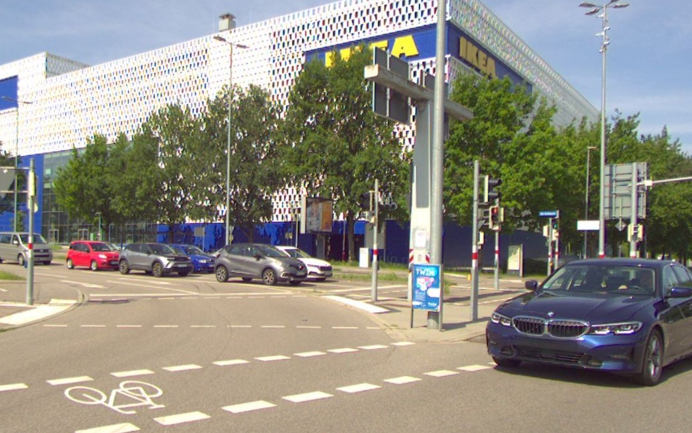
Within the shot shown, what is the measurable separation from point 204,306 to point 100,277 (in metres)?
13.5

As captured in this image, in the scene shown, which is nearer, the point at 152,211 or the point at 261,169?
the point at 261,169

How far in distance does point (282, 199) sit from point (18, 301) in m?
64.4

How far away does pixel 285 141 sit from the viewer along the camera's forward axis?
65381 mm

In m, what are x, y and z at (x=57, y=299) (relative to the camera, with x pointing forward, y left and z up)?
(16.38, 7.73, -2.15)

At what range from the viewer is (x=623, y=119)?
58.2m

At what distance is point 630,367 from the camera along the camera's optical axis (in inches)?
302

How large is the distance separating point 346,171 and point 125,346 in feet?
155

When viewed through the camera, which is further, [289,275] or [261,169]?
[261,169]

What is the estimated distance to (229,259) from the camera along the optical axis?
25.9 meters

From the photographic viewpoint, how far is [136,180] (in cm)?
6875

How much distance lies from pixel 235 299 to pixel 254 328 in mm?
5872

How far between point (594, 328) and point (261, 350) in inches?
167

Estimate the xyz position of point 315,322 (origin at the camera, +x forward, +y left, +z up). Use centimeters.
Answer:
(1327, 64, -208)

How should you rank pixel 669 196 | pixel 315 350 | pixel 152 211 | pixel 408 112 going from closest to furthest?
1. pixel 315 350
2. pixel 408 112
3. pixel 669 196
4. pixel 152 211

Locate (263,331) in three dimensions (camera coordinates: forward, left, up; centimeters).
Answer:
(1167, 150, -200)

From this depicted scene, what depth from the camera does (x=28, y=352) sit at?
8.33 m

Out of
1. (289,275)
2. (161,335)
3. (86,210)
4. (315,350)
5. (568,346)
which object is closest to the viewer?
(568,346)

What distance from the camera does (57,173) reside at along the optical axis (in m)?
75.1

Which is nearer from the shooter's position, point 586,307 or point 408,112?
point 586,307

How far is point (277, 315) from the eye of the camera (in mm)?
14453

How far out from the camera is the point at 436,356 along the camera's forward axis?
9463 millimetres

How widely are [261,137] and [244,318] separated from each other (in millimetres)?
49091
